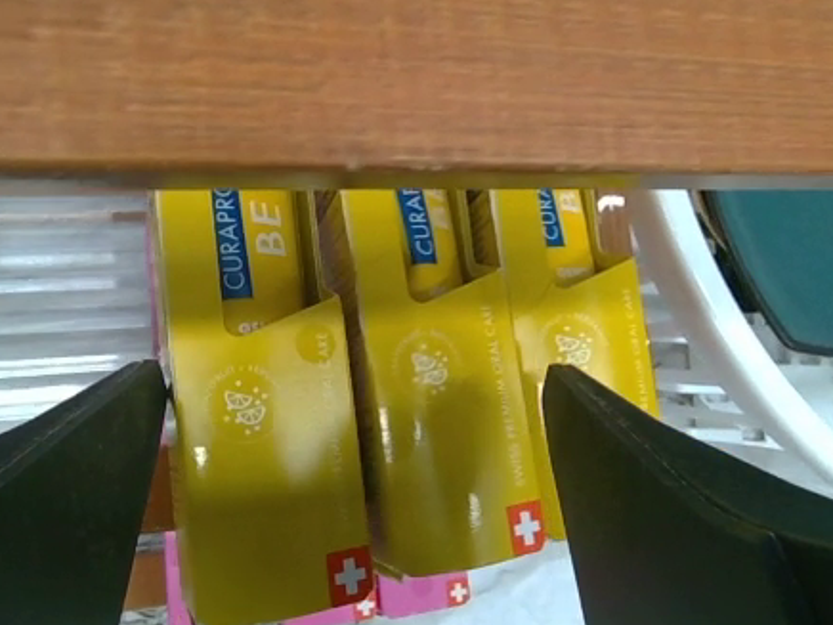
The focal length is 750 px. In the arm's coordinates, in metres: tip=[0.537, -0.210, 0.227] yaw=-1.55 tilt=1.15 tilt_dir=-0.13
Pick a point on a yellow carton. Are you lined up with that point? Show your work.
Yellow carton: pixel (268, 474)
Where the gripper would land, going straight down: (347, 384)
Error right in the image ≈ -0.015 m
Error up in the image ≈ -0.018 m
Image right, in the arm's axes = (cos(yaw), sin(yaw)) = (cos(-1.55), sin(-1.55)) = (0.021, -1.000)
Image up, in the arm's axes = (-sin(yaw), cos(yaw)) = (1.000, 0.021)
Move = error right * image right + error up * image up = -0.015 * (0.021, -1.000) + (-0.018) * (1.000, 0.021) = (-0.018, 0.015) m
Target = tip + move = (0.537, -0.210) + (-0.018, 0.015) = (0.519, -0.195) m
Distance to move = sqrt((-0.018)^2 + 0.015^2) = 0.023 m
Lined up (within 0.02 m)? 0.023 >= 0.02, so no
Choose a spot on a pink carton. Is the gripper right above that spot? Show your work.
Pink carton: pixel (449, 593)
Where the gripper would land, going straight down: (347, 384)
Error right in the image ≈ 0.080 m
Error up in the image ≈ -0.062 m
Image right, in the arm's axes = (cos(yaw), sin(yaw)) = (cos(-1.55), sin(-1.55)) = (0.021, -1.000)
Image up, in the arm's axes = (-sin(yaw), cos(yaw)) = (1.000, 0.021)
Move = error right * image right + error up * image up = 0.080 * (0.021, -1.000) + (-0.062) * (1.000, 0.021) = (-0.060, -0.081) m
Target = tip + move = (0.537, -0.210) + (-0.060, -0.081) = (0.477, -0.291) m
Distance to move = sqrt((-0.060)^2 + (-0.081)^2) = 0.101 m
Lined up (within 0.02 m)? 0.101 >= 0.02, so no
